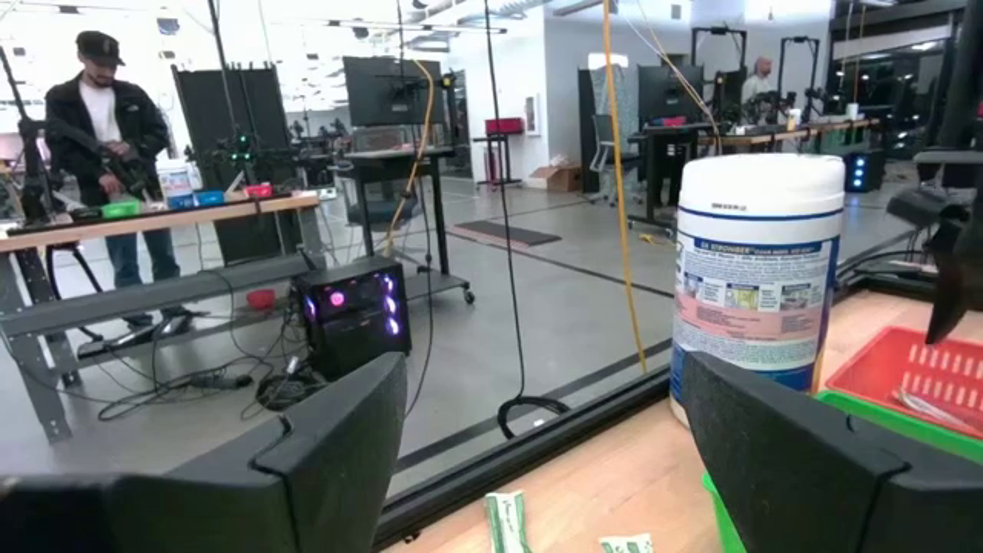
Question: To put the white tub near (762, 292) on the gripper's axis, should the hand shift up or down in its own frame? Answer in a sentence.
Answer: Go down.

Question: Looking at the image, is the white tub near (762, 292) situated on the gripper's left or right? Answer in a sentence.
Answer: I'm going with right.

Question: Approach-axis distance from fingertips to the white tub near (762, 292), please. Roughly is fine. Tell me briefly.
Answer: 20 centimeters.

